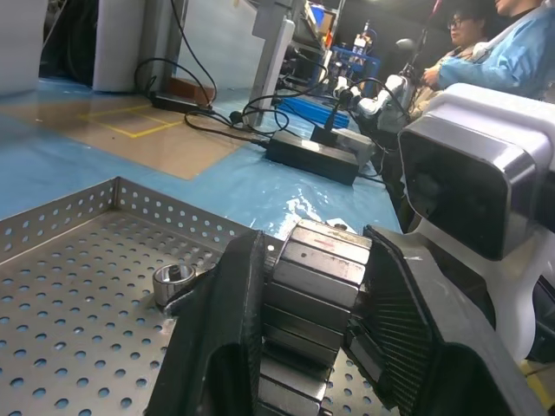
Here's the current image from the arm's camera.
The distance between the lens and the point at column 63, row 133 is 0.548 meters.
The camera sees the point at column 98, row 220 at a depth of 0.355 meters.
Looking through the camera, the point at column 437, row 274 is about 0.071 meters away.
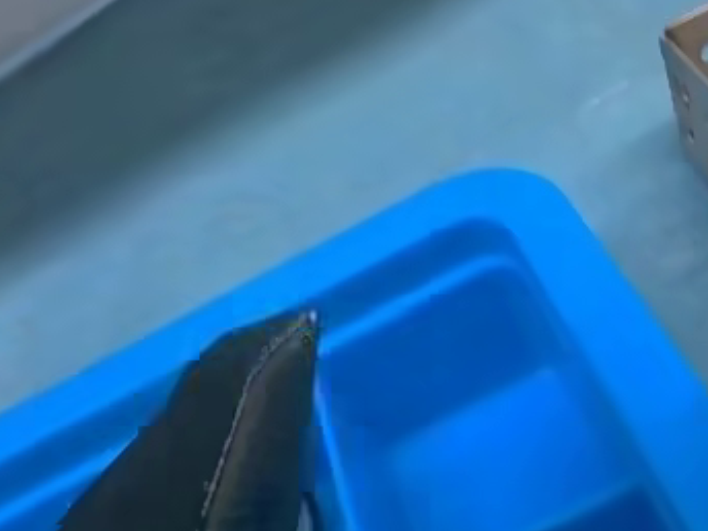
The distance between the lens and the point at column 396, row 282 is 0.169 meters.
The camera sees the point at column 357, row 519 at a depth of 0.151 meters.
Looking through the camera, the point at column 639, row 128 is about 0.244 meters away.
